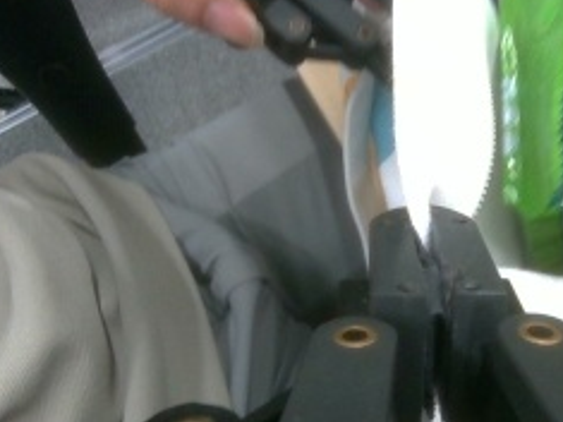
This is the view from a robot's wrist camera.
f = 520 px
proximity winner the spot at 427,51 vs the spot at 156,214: The spot at 427,51.
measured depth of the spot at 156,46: 1380 mm.
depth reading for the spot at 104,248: 305 mm.
